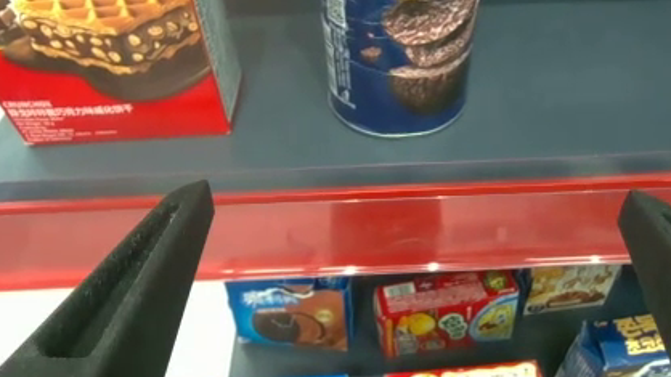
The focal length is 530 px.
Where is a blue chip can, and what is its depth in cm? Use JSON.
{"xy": [400, 21], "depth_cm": 19.3}
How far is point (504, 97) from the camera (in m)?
0.25
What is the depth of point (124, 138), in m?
0.24
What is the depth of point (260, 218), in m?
0.22
